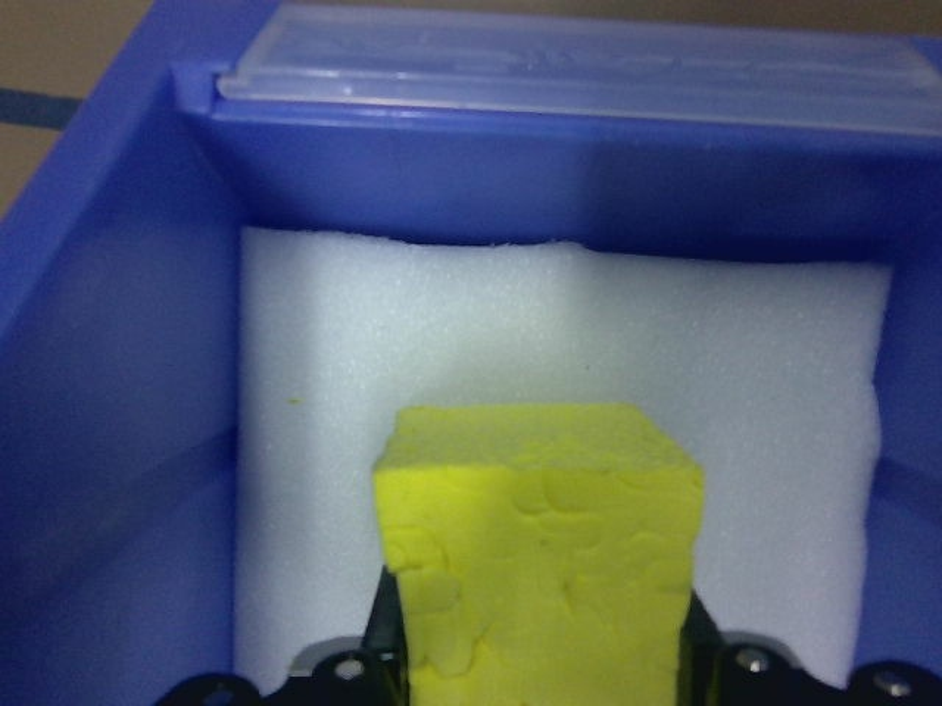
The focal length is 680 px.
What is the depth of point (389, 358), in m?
0.182
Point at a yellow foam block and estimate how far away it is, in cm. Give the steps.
Position in the image: (540, 522)
Endpoints: (384, 555), (691, 555)
Size in the image = 691 - 384 = 307 px
Real size: about 5.7 cm
Depth = focal length * real size / size in the image = 680 * 5.7 / 307 = 12.6 cm
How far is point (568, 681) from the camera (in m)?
0.128
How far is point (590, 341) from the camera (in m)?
0.182
